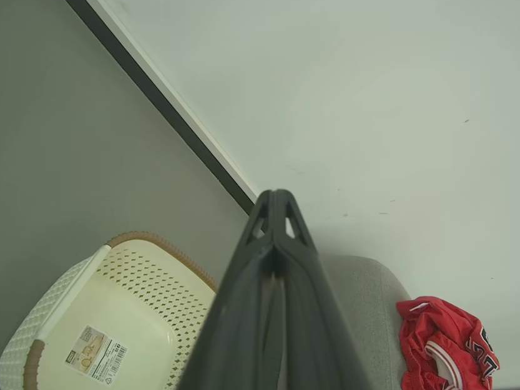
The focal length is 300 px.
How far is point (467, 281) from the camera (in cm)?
90.3
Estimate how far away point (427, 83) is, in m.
0.57
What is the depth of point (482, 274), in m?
0.88
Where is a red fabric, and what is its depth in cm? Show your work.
Location: (437, 323)
Edge pixels: (402, 351), (489, 346)
Size in the image = sqrt((489 - 402)^2 + (351 - 346)^2) = 87 px
Real size: about 15.4 cm
Depth = focal length * real size / size in the image = 300 * 15.4 / 87 = 53.1 cm
